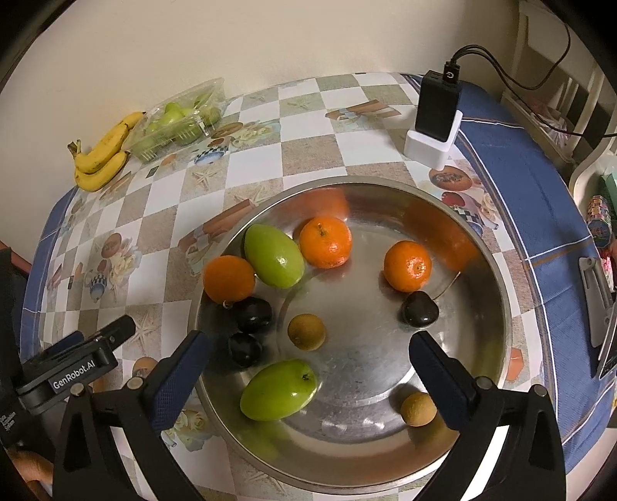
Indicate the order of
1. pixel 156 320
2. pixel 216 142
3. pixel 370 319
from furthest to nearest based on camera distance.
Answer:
pixel 216 142
pixel 156 320
pixel 370 319

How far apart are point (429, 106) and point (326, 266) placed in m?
0.18

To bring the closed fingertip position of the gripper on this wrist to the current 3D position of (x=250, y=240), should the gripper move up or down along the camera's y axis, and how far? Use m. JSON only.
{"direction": "up", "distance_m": 0.055}

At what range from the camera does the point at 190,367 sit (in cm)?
8.3

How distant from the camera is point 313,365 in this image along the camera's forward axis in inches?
6.50

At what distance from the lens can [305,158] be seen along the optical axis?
0.25 metres

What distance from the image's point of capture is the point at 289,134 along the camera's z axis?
0.27 metres

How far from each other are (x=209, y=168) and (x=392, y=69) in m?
0.38

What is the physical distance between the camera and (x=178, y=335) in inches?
7.49

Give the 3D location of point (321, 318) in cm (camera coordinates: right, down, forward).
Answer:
(1.1, 4.1, 17.8)

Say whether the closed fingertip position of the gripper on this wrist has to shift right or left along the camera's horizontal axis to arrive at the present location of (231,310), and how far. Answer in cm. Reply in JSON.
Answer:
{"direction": "left", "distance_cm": 6.1}

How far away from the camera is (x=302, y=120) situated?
0.908 feet

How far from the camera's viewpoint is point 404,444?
124mm

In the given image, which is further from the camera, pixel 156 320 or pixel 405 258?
pixel 156 320

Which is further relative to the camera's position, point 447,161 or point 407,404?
point 447,161

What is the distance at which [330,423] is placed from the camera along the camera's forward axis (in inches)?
5.72

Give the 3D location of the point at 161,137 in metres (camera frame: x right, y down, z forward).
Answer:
(-0.227, -0.200, 0.277)

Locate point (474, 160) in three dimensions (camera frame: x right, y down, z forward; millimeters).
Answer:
(203, -128, 214)

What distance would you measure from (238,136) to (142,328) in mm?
273

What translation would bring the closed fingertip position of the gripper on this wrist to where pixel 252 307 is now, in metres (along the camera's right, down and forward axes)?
(-0.041, -0.005, 0.039)

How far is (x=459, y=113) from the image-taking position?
211 mm

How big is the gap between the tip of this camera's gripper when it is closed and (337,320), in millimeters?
51

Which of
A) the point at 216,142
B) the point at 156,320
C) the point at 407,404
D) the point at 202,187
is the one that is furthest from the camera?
the point at 216,142

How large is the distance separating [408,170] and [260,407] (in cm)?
25.5

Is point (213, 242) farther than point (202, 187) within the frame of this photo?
No

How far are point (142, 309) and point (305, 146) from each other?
0.26 meters

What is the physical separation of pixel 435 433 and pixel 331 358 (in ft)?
0.33
